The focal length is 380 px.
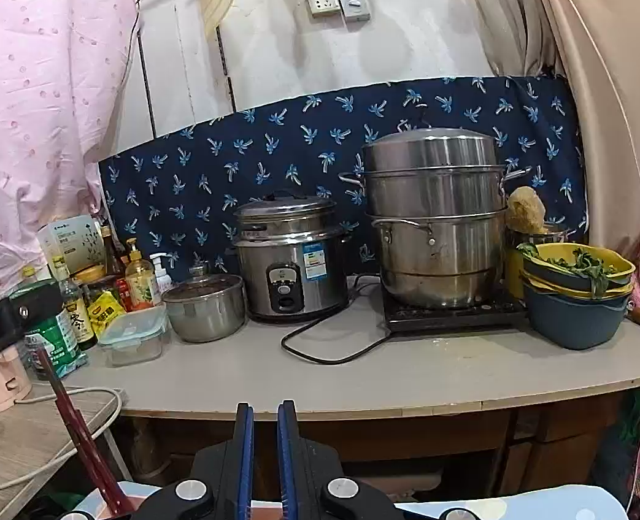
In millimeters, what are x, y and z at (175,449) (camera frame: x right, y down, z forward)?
(-299, 394, 685)

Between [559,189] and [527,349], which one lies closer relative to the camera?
[527,349]

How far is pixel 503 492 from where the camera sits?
2.139 feet

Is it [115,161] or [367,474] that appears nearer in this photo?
[367,474]

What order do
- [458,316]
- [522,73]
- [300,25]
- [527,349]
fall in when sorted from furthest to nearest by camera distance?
[300,25] > [522,73] > [458,316] > [527,349]

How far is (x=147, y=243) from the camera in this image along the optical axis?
1.144 m

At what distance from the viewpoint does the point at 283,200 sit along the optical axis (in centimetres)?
84.5

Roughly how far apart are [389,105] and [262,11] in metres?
0.524

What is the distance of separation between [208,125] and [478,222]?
2.515 feet

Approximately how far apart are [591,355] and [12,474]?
91.9 centimetres

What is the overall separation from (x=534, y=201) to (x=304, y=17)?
840mm

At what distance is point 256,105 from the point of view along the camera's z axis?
109.4 centimetres

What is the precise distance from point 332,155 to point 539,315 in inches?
25.36

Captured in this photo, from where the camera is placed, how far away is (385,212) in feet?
2.294

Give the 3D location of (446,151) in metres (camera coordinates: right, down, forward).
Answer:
(0.217, -0.189, 0.607)

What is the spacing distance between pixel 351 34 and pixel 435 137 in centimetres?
64.4

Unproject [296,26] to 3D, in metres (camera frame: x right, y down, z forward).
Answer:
(-0.045, -0.738, 1.027)

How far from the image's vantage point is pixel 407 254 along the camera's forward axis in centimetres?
68.7

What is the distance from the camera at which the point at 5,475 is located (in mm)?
313

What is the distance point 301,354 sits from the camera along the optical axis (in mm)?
656

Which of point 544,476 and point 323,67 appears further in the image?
point 323,67

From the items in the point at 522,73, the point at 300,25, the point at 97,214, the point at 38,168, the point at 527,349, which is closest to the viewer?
the point at 527,349

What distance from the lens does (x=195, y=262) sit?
3.842 feet
